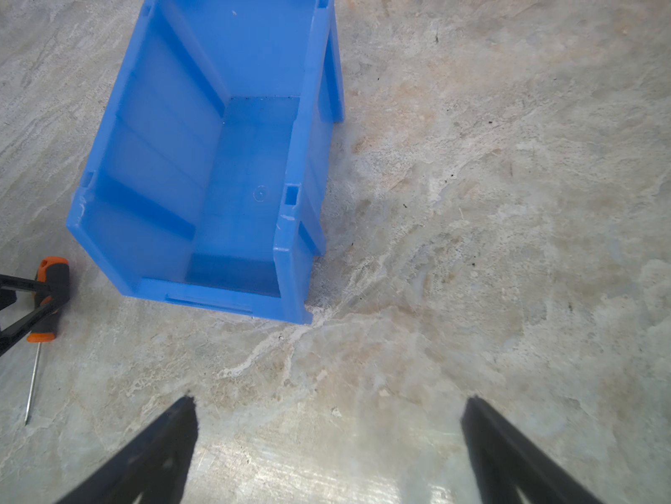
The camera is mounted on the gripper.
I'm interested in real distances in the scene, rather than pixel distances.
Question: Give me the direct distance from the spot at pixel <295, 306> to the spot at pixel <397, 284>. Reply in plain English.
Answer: The segment joining the spot at pixel <295, 306> and the spot at pixel <397, 284> has a length of 10.6 cm.

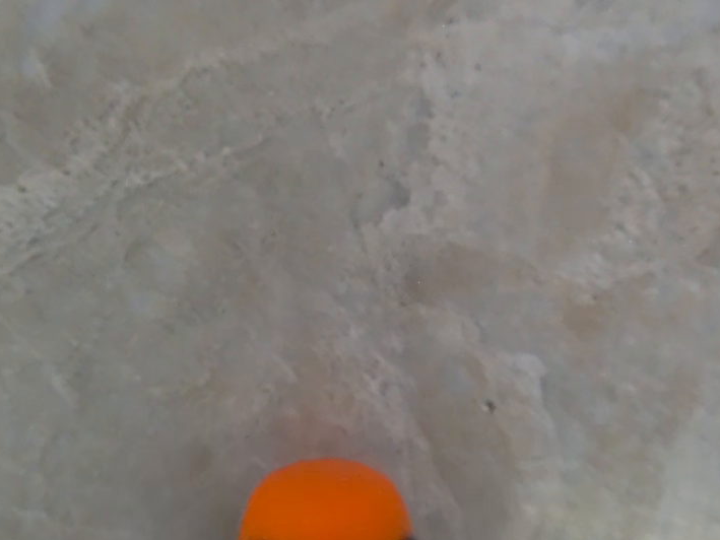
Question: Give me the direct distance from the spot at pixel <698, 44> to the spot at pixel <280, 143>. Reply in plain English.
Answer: The segment joining the spot at pixel <698, 44> and the spot at pixel <280, 143> has a length of 5.9 cm.

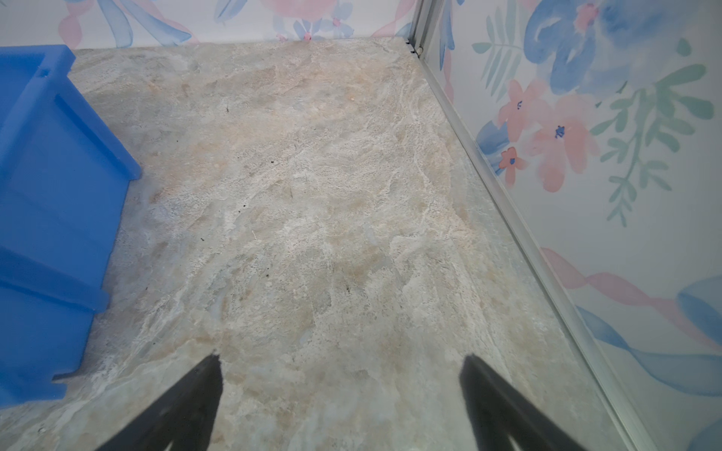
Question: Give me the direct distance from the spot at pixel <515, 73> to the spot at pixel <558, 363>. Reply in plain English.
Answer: The segment joining the spot at pixel <515, 73> and the spot at pixel <558, 363> has a length of 32.0 cm.

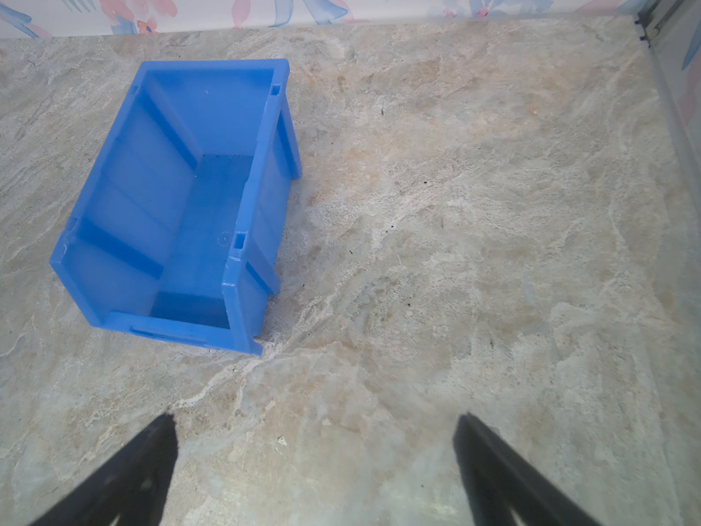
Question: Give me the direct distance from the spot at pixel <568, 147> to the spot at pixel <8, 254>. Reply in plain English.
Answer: The segment joining the spot at pixel <568, 147> and the spot at pixel <8, 254> has a length of 68.2 cm.

